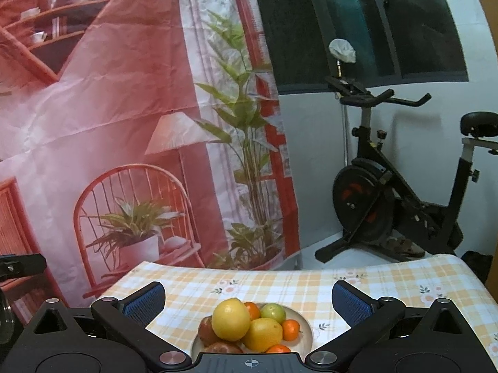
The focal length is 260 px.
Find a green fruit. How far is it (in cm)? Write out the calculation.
Location: (273, 312)
Edge pixels: (261, 307), (286, 316)
Apparent span = √((286 − 261)² + (316 − 307)²) = 27 px
Actual span ≈ 4.4 cm
Distance from the camera = focal length × actual span ÷ apparent span = 260 × 4.4 ÷ 27 = 42.4 cm
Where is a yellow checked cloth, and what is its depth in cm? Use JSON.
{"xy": [294, 288], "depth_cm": 52.3}
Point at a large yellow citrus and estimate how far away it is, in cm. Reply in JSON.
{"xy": [230, 319], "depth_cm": 33.3}
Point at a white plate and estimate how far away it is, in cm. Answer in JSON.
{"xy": [307, 336], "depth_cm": 36.7}
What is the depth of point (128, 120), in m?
0.686
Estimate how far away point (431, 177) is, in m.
1.123
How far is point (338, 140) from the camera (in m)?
1.573
